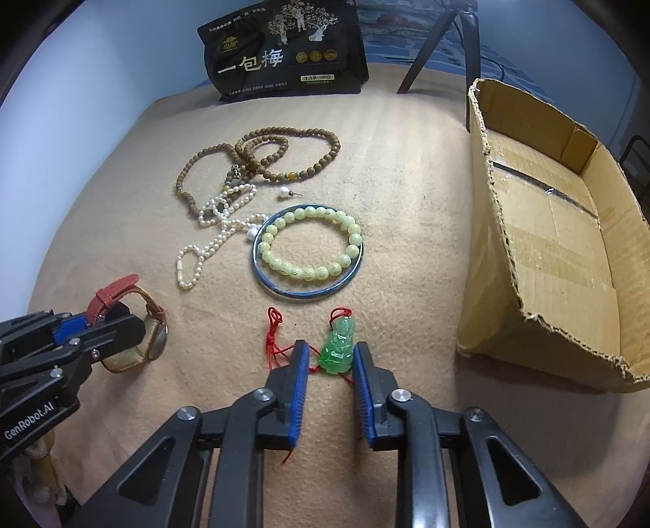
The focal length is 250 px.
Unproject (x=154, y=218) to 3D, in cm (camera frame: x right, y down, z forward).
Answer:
(-16.9, -6.2, 19.6)

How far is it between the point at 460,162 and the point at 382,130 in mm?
82

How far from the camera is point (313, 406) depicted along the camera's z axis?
11.4cm

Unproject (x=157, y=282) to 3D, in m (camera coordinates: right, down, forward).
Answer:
(-0.131, 0.000, 0.161)

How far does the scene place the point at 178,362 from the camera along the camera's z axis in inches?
5.18

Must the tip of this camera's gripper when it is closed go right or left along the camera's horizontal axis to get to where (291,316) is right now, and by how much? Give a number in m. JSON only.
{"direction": "left", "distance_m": 0.020}

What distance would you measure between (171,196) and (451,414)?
275 mm

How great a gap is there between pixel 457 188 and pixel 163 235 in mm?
244

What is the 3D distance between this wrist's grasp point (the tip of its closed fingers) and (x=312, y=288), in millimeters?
36

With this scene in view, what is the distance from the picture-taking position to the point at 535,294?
0.369 feet

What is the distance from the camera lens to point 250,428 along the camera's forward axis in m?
0.062

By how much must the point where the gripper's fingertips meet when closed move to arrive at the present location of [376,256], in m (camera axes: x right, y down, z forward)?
(0.028, -0.052, 0.016)

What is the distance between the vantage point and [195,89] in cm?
37.8

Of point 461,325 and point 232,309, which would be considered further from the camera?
point 232,309

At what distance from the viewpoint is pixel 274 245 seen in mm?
159

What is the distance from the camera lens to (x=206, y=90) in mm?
358

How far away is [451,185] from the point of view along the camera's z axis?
6.46 inches

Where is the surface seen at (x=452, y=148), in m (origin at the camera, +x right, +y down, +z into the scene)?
(0.117, -0.125, 0.187)

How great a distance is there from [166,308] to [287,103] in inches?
11.00

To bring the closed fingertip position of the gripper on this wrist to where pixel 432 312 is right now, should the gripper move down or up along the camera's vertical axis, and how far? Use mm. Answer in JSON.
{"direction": "up", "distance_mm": 20}

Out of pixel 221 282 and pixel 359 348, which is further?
pixel 221 282

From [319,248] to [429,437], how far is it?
12.1cm

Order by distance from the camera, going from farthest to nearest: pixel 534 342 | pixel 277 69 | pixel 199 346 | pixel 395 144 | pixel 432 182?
pixel 277 69 > pixel 395 144 > pixel 432 182 > pixel 199 346 > pixel 534 342

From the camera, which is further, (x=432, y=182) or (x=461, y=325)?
(x=432, y=182)

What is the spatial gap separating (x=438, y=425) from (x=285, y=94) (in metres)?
0.388

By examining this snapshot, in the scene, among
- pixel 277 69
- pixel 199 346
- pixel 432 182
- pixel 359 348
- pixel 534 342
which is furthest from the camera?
pixel 277 69

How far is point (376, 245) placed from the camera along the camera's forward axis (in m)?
0.149
